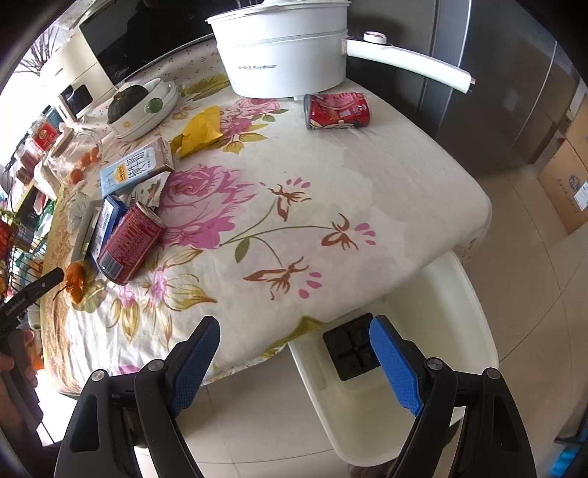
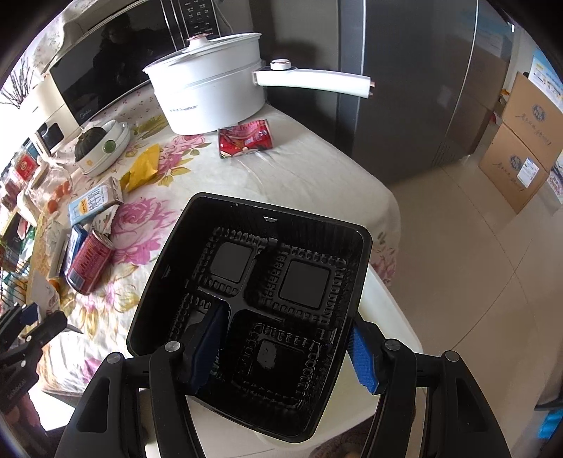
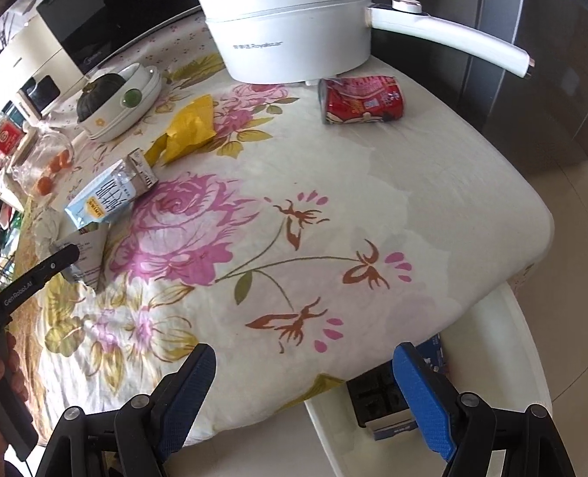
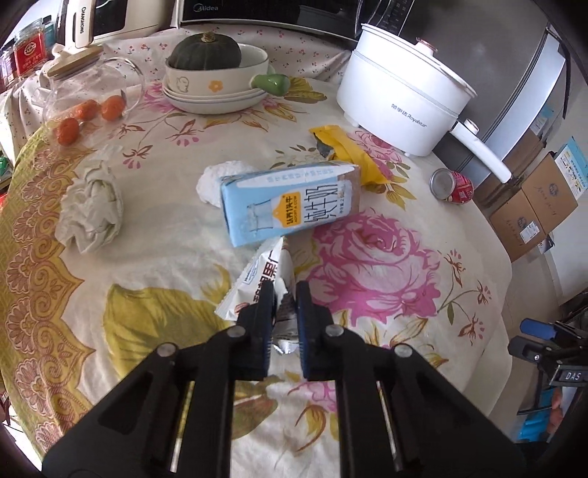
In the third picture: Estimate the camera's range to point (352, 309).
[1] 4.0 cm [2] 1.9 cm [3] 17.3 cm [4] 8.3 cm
3
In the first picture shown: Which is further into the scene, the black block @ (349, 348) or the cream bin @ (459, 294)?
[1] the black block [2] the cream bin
1
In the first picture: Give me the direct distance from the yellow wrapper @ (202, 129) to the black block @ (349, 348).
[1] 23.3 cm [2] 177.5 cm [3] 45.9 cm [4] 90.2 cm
3
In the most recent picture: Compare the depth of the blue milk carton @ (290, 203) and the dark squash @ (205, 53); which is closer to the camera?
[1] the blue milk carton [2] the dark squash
1
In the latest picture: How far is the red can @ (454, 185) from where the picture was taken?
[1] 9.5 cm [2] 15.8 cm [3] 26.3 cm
3
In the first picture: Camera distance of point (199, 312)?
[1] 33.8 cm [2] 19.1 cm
2
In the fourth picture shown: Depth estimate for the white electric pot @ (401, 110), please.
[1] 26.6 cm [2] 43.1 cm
1
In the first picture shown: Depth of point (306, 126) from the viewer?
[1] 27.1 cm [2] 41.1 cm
1
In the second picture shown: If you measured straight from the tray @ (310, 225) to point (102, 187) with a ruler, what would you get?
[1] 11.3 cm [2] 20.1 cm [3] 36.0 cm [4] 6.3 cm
3
